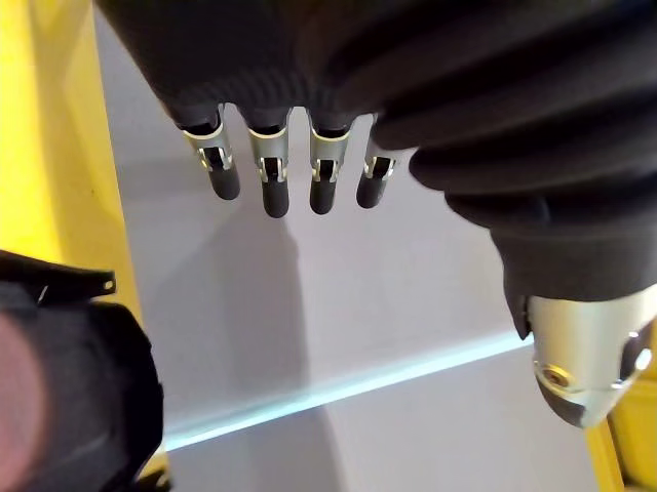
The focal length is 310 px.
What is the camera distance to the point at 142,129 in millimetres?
707

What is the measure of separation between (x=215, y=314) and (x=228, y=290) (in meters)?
0.058

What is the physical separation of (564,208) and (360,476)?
82.5 cm

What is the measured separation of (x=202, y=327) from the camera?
2.235 feet

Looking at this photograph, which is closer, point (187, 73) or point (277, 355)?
point (187, 73)

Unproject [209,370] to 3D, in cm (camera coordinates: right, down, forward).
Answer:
(-27.4, 24.6, 67.3)

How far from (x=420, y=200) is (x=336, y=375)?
1.676 ft

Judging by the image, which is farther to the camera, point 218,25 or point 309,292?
point 309,292

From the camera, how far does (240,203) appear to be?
73.9cm

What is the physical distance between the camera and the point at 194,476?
0.631 metres

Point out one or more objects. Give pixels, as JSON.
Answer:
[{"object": "housing", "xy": [73, 390]}]

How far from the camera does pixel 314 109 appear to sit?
0.269 ft

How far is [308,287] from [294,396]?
0.248 metres

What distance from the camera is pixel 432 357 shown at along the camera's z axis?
80.8cm

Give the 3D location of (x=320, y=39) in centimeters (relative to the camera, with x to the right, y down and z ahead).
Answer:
(-0.3, -4.2, 6.0)

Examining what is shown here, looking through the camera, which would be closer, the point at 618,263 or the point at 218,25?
the point at 218,25

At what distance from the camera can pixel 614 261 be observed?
106mm

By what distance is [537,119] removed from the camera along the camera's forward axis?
61mm
